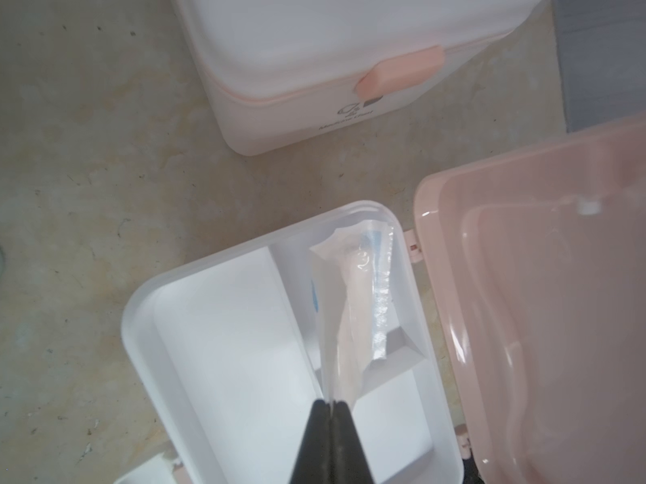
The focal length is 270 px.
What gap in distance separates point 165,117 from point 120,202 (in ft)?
0.257

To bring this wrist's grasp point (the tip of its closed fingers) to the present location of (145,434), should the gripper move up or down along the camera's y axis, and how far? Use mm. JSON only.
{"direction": "down", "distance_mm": 112}

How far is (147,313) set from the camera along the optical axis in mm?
137

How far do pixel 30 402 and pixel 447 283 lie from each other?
1.099 ft

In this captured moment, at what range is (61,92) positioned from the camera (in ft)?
0.705

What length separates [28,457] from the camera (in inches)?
8.49

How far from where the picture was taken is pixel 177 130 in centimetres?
24.0

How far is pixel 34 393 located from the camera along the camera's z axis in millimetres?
216

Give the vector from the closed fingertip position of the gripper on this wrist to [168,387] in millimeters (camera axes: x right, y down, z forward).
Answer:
(-80, 16, 44)

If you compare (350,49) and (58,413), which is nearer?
(350,49)

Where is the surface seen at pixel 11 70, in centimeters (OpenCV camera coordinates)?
(-23.2, -11.9, 20.6)

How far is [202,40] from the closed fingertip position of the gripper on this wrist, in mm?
133

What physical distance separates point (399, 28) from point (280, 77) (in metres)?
0.061

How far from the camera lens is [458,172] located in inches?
5.53

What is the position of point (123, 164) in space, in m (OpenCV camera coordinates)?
(-0.167, -0.060, 0.228)

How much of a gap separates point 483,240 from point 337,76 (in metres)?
0.108

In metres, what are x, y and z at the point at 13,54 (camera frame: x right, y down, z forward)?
(-0.230, -0.130, 0.206)

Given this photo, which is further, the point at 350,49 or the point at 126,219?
the point at 126,219

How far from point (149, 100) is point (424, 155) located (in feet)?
0.909

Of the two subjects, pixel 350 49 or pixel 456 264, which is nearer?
pixel 350 49

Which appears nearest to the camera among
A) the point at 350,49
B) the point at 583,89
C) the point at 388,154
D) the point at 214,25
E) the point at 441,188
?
the point at 214,25

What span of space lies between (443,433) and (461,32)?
0.240m

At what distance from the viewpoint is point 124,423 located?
0.235 m

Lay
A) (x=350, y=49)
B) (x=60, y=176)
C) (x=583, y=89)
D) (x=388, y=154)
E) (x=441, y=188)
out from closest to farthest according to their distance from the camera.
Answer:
(x=350, y=49) → (x=441, y=188) → (x=60, y=176) → (x=388, y=154) → (x=583, y=89)

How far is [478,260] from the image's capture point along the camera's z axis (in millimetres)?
148

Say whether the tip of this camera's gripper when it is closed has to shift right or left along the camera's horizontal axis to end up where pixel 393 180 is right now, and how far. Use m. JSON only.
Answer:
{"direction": "right", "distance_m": 0.079}

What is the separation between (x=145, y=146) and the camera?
0.233m
